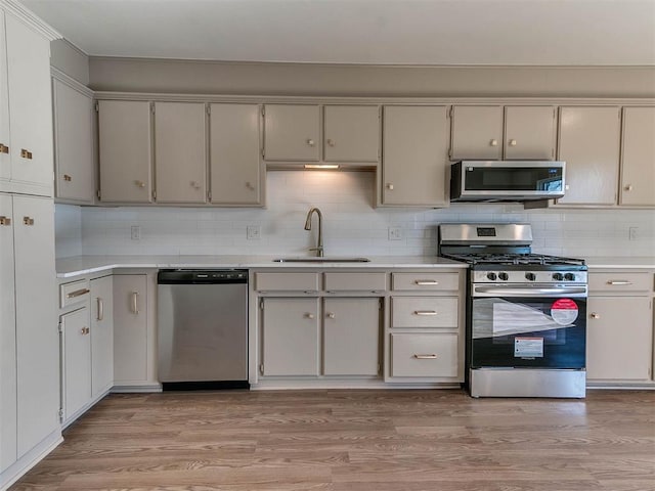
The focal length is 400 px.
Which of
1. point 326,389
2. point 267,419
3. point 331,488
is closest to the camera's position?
point 331,488

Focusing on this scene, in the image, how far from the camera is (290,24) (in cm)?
252

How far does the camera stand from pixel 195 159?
9.86 feet

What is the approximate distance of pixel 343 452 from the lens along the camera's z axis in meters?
2.07

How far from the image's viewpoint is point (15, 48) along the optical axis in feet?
5.96

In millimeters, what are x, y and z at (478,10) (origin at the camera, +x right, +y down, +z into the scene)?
(889, -1384, 2363)

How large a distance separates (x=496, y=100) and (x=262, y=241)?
2147mm

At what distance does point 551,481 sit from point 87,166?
337 centimetres

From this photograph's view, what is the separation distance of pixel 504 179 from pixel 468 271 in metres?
0.76

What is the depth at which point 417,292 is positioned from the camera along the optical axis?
111 inches

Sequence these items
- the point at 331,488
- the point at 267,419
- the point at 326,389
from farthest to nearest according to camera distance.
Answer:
the point at 326,389 → the point at 267,419 → the point at 331,488

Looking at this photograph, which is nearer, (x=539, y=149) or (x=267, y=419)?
(x=267, y=419)

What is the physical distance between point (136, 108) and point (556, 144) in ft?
10.4

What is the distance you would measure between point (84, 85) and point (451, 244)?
3.06 metres

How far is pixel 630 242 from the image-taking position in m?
3.44

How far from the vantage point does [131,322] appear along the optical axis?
276 centimetres

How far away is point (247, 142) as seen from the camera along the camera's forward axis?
3.01 m

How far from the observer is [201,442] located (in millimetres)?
2162

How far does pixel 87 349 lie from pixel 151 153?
1.43 meters

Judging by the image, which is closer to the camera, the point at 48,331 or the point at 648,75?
the point at 48,331

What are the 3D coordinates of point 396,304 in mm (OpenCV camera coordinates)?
(483, 412, 2807)

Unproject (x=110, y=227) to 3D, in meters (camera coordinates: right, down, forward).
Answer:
(-1.78, -0.15, 3.28)

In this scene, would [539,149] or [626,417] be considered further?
[539,149]
